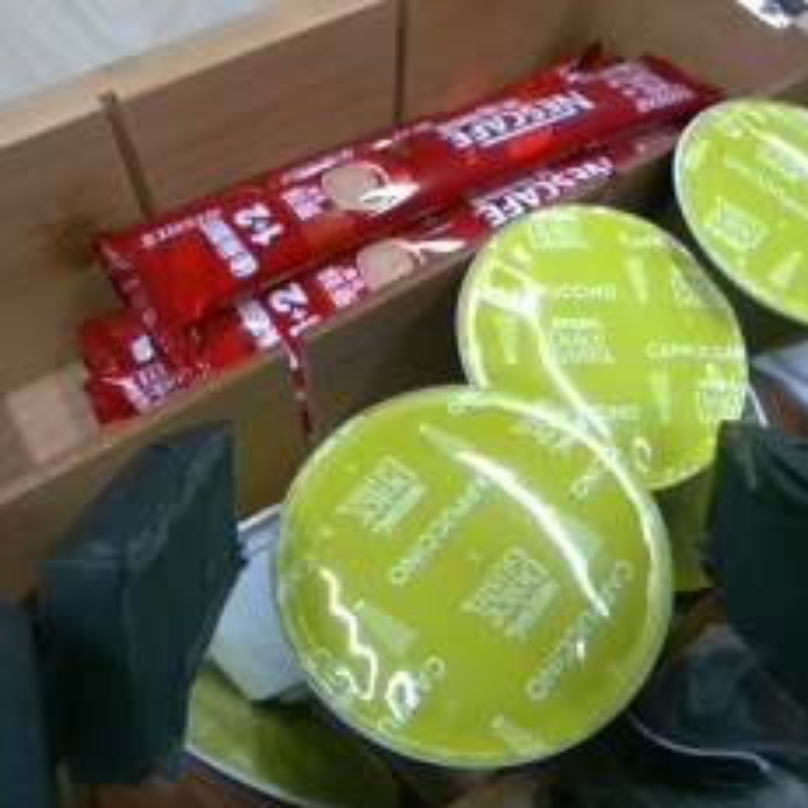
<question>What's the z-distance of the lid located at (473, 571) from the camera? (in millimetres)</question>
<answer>98 millimeters.</answer>
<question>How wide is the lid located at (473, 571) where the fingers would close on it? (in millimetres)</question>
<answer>51 millimeters.</answer>
